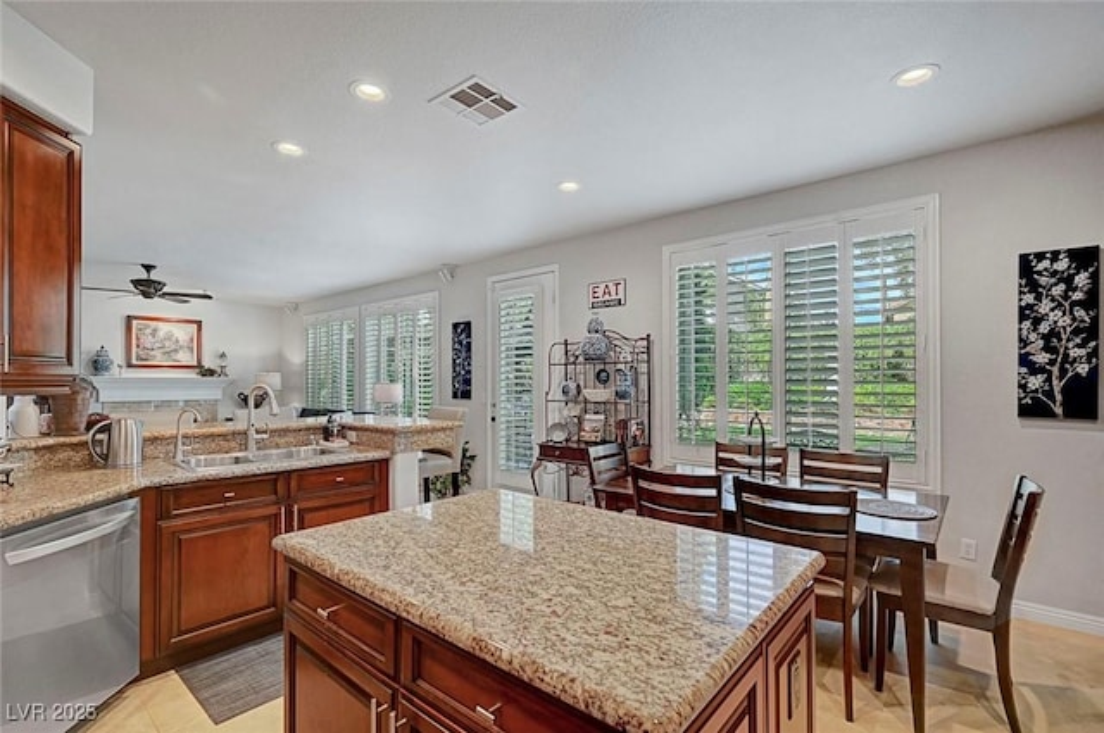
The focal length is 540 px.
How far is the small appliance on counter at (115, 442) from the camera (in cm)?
265.0
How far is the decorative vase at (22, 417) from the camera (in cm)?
266.8
